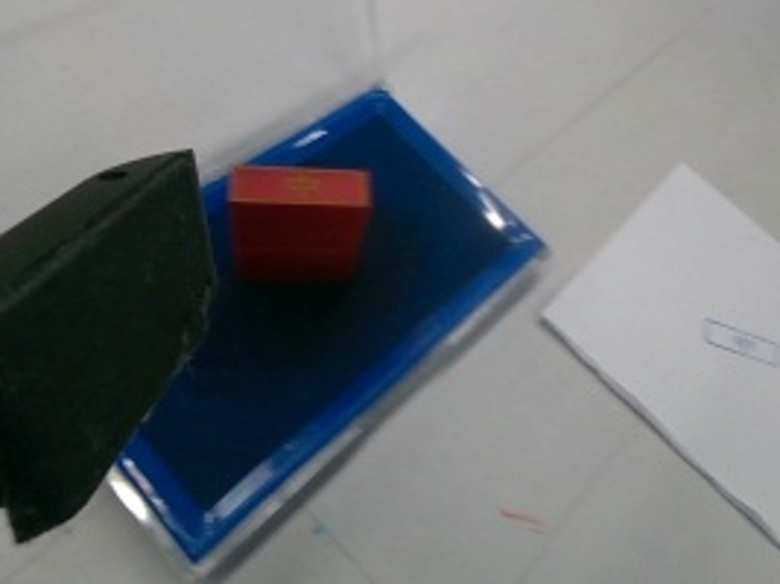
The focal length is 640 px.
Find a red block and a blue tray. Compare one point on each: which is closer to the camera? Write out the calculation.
Red block: pixel (299, 208), depth ~ 15.0 cm
Blue tray: pixel (308, 348), depth ~ 17.4 cm
Depths: 15.0 < 17.4
Closer to the camera: red block
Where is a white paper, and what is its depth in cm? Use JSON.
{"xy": [696, 316], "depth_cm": 23.3}
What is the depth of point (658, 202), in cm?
25.7
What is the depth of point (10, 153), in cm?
17.9
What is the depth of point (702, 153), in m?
0.279
